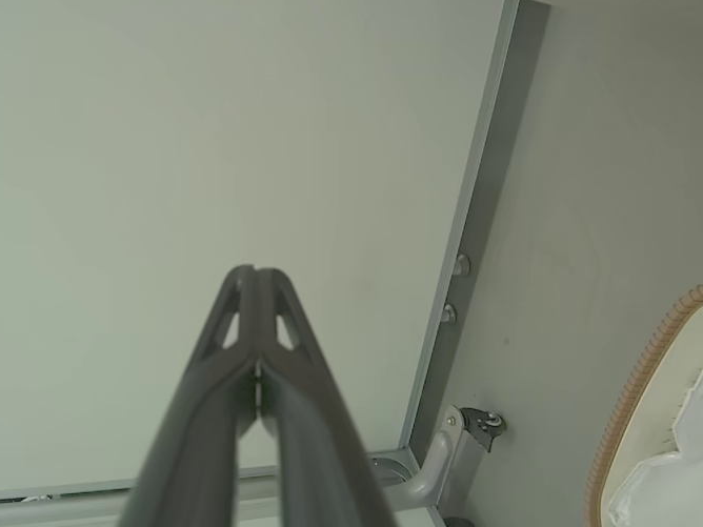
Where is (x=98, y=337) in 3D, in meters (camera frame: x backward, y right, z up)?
(-0.743, -0.394, -0.115)

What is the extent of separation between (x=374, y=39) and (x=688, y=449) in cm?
53.6

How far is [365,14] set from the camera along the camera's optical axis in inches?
25.59

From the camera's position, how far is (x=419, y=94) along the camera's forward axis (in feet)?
2.361

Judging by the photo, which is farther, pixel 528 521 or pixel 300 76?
pixel 528 521

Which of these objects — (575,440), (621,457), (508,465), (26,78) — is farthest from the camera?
(508,465)

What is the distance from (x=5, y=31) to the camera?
0.530m

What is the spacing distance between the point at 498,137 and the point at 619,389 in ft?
1.227

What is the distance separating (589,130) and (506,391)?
16.06 inches

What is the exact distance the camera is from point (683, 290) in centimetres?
59.6

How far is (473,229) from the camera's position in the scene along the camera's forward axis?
0.894 meters

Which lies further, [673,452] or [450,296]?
[450,296]

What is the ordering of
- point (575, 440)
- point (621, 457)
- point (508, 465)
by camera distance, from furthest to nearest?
point (508, 465) > point (575, 440) > point (621, 457)

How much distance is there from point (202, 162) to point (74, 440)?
549 mm

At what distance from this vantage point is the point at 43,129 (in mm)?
590

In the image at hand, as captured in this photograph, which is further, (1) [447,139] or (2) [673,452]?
(1) [447,139]

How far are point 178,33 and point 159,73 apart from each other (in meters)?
0.052

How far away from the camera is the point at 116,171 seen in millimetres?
645

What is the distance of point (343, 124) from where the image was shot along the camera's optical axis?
2.325 ft

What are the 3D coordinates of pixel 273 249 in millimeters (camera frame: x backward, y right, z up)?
(-767, -117, 22)

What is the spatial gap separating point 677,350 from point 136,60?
0.606 m

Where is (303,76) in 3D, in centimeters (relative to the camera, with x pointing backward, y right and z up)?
(-66.4, -6.2, 24.0)

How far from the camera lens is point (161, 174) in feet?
2.184
